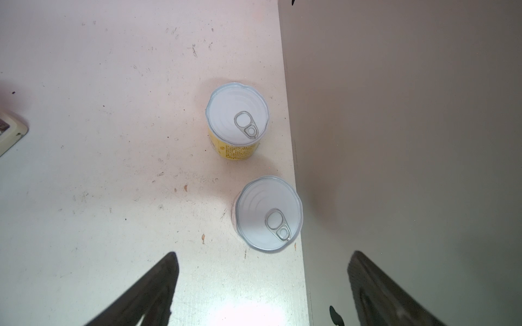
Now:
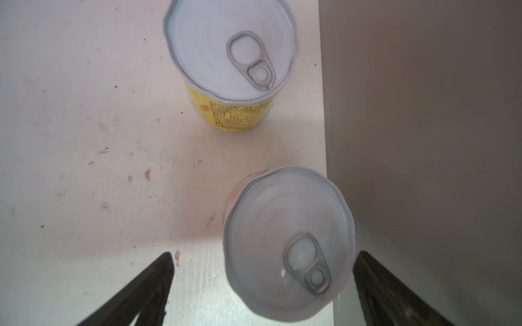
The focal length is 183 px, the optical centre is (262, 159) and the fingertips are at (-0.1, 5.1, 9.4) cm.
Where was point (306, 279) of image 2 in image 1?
[277, 233]
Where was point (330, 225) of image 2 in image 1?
[289, 206]
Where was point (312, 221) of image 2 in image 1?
[280, 203]
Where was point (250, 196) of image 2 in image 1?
[247, 191]
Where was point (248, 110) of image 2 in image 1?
[245, 148]
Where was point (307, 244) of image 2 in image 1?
[277, 215]
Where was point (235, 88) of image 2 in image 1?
[238, 138]
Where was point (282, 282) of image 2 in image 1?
[265, 234]
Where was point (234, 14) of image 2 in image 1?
[238, 103]
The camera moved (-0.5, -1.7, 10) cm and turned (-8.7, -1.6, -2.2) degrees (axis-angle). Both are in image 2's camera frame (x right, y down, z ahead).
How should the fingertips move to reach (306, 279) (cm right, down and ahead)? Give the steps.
In image 1: (277, 233)
Lens distortion: small
Corrected for the turn = (277, 233) rotated by (8.7, 1.6, 2.2) degrees = (279, 203)
Parallax in y = 203 - 279 = -76 px
Pixels from centre = 203 - 159 = 44 px
Depth = (focal length · move down - pixels from centre · move ahead) / parallax = (183 · (-1.7) - 44 · 10) / (-76) = (-311.1 - 440) / (-76) = -751.1 / (-76) = 9.9 cm
Right of the camera ≈ 2.4 cm
Down from the camera ≈ 6.1 cm
Offset = (right, down, depth) - fingertips = (2.4, 6.1, 9.9) - (-0.1, 5.1, 9.4) = (2.5, 1.0, 0.5) cm
Is that point where the fingertips would close? maybe
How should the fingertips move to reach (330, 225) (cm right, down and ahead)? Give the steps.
In image 1: (289, 206)
Lens distortion: small
Corrected for the turn = (289, 206) rotated by (8.7, 1.6, 2.2) degrees = (292, 178)
Parallax in y = 178 - 225 = -47 px
Pixels from centre = 178 - 159 = 19 px
Depth = (focal length · move down - pixels from centre · move ahead) / parallax = (183 · (-1.7) - 19 · 10) / (-47) = (-311.1 - 190) / (-47) = -501.1 / (-47) = 10.7 cm
Right of the camera ≈ 3.9 cm
Down from the camera ≈ 3.6 cm
Offset = (right, down, depth) - fingertips = (3.9, 3.6, 10.7) - (-0.1, 5.1, 9.4) = (4.0, -1.5, 1.3) cm
Is that point where the fingertips would close? no
